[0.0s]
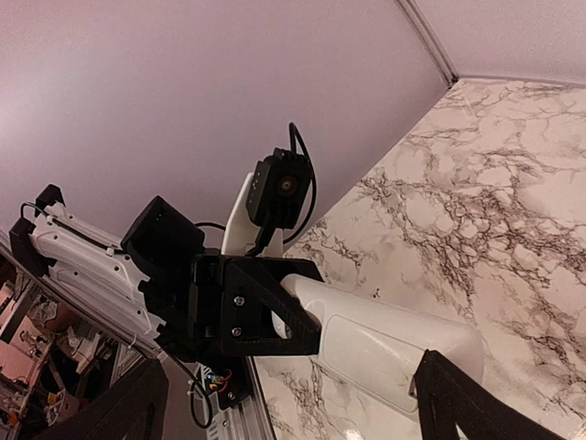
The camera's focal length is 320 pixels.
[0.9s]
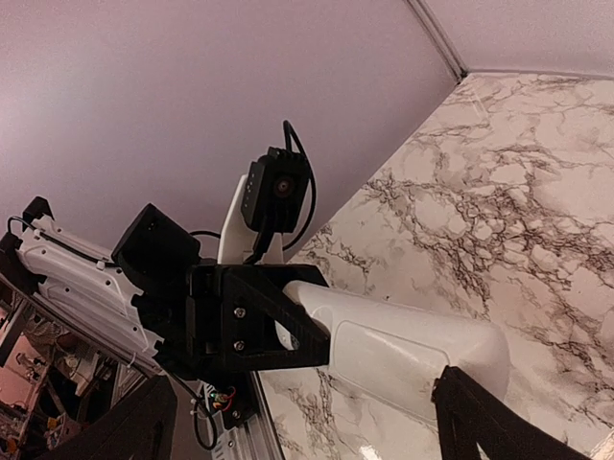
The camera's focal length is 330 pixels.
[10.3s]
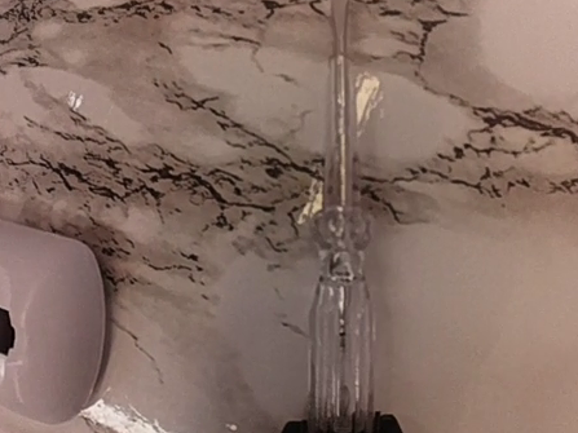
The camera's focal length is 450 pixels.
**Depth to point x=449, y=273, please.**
approx. 9.9 centimeters

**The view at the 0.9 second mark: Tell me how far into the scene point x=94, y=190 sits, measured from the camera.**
approx. 54.3 centimeters

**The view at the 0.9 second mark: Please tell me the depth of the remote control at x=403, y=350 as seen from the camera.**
approx. 11.2 centimeters

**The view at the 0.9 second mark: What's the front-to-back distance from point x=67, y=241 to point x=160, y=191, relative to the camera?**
approx. 27.0 centimeters

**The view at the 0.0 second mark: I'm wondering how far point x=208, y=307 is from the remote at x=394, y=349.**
approx. 14.1 centimeters

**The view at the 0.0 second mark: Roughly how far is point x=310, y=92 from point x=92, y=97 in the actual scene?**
approx. 44.1 centimeters

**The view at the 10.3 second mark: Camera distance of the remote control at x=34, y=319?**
approx. 8.2 centimeters

